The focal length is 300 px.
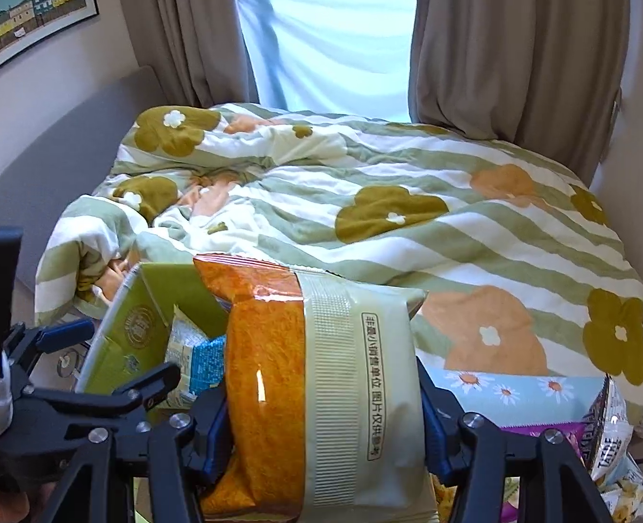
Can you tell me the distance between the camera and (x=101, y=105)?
0.847 m

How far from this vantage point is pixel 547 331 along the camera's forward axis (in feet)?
1.595

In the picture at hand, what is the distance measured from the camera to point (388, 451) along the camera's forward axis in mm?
78

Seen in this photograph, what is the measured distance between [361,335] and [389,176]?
0.805m

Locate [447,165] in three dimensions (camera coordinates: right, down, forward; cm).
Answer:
(38.7, -30.1, 82.0)

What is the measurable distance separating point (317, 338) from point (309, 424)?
27 millimetres

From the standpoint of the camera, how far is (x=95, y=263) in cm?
55.1

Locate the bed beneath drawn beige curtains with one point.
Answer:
[515, 41]

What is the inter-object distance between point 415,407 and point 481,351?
0.476m

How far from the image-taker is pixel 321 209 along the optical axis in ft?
2.484

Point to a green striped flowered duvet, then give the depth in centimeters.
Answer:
(419, 200), 73.5 centimeters

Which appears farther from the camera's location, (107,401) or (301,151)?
(301,151)

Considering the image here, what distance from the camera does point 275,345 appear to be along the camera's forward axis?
0.086 metres

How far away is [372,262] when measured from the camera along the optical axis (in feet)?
1.939

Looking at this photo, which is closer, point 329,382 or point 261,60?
point 329,382

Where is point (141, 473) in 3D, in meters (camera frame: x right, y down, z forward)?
(-0.052, 0.059, 0.056)

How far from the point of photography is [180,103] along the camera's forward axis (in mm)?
1191

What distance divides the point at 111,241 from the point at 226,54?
953mm

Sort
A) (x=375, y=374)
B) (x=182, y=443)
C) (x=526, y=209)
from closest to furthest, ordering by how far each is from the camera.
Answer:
(x=182, y=443) → (x=375, y=374) → (x=526, y=209)
